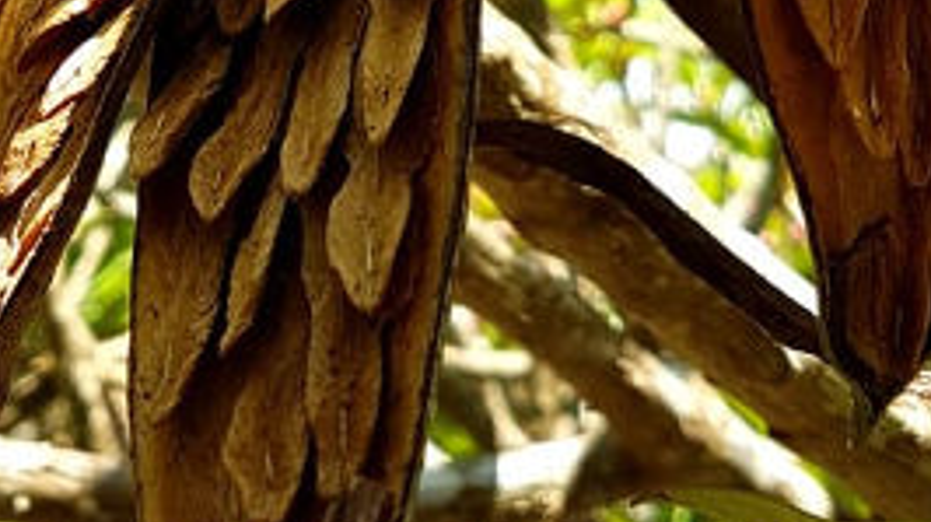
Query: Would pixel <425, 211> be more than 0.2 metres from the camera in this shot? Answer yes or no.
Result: Yes.
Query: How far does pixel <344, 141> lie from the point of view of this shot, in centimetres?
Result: Relative to the camera, pixel <344, 141> sits at a depth of 40.4 centimetres.
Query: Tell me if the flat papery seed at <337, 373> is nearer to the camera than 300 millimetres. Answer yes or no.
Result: No.
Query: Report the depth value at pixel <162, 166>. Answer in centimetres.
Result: Pixel <162, 166> lies at roughly 41.4 centimetres from the camera.
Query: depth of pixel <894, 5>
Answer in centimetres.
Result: Pixel <894, 5> has a depth from the camera of 41.3 centimetres.
